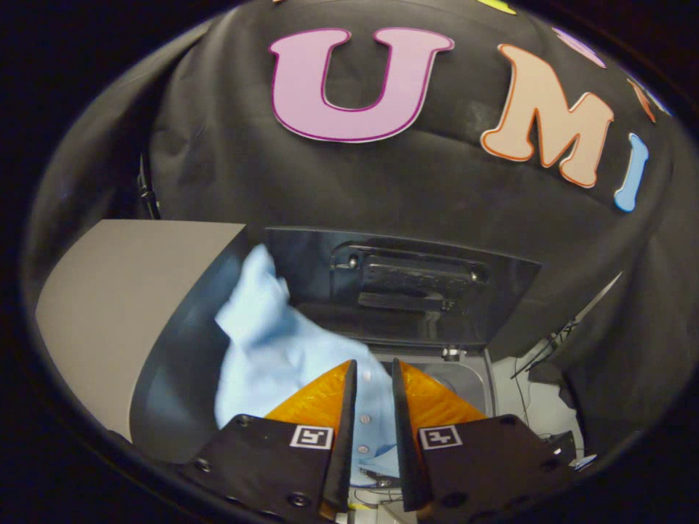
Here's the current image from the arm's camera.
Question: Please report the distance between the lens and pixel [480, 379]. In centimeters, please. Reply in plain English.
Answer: Somewhere near 31.7 cm.

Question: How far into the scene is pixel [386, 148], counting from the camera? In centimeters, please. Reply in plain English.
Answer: Approximately 36.6 cm.

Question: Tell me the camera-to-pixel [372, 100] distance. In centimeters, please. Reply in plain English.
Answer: The depth is 30.4 cm.

